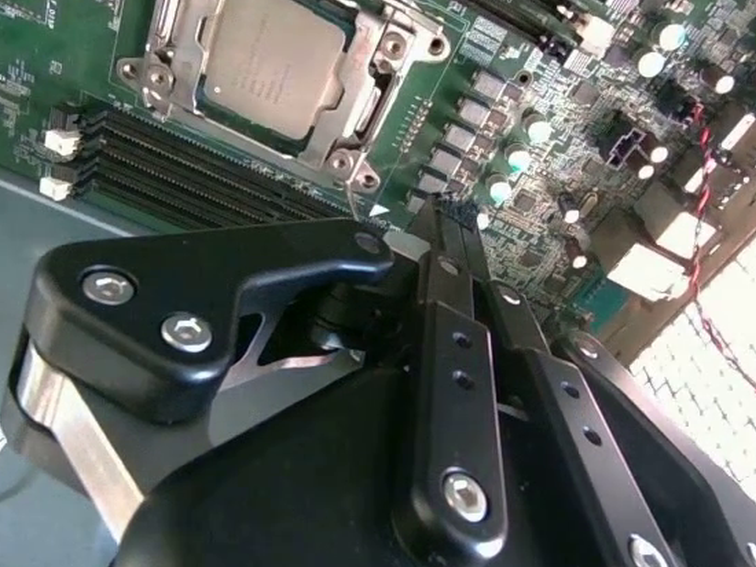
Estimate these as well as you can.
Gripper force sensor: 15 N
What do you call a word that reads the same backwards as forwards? It's called a palindrome.
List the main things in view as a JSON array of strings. ["green circuit board", "processor in a metal socket frame", "black memory slots", "capacitors", "red and black twisted wires", "black gripper fingers", "silver screws"]
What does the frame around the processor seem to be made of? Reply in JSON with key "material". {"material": "metal"}
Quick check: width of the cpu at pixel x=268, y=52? 44 millimetres
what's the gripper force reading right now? 15 N
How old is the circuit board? Can't tell from the photo.
